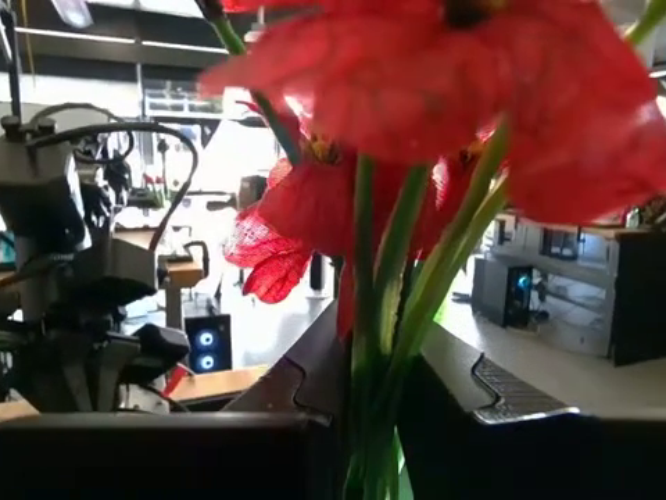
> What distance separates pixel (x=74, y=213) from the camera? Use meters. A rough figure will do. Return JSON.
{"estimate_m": 0.3}
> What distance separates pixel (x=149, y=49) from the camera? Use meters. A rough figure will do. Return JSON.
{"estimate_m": 3.8}
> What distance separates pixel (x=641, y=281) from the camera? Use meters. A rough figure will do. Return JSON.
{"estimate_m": 2.9}
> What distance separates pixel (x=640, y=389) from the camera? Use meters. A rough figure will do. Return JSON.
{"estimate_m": 2.6}
